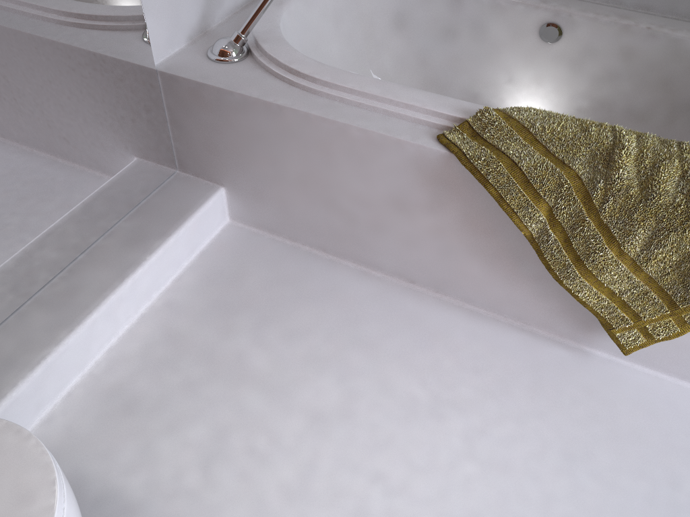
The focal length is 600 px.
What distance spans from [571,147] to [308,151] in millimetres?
619

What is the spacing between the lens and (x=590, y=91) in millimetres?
1940

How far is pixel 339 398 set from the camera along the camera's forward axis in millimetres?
1390

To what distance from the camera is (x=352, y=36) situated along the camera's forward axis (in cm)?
205

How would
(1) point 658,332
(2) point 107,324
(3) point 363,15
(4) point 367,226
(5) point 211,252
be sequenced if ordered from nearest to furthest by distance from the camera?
(1) point 658,332 < (2) point 107,324 < (4) point 367,226 < (5) point 211,252 < (3) point 363,15

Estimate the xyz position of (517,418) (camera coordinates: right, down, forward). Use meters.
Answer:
(0.39, 0.37, 1.37)

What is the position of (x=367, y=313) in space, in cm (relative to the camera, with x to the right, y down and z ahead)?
(6, 14, 158)

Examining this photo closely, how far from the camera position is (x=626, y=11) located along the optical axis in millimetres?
1824

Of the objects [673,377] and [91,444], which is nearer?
[91,444]

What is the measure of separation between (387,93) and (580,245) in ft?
1.85

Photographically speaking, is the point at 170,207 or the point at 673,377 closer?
the point at 673,377

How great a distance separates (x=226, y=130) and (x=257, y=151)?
100 millimetres

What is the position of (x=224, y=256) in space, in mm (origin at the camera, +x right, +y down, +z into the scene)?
(-346, -7, 1710)

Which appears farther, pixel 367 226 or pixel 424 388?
pixel 367 226

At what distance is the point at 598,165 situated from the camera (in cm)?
125

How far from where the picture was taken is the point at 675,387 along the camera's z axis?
144 centimetres

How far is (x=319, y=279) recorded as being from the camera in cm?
166

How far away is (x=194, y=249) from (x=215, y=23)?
26.1 inches

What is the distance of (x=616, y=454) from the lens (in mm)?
1311

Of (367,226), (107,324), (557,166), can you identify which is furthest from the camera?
(367,226)

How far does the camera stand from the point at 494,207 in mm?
1363

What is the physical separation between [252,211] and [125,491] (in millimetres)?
827

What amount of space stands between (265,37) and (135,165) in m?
0.49
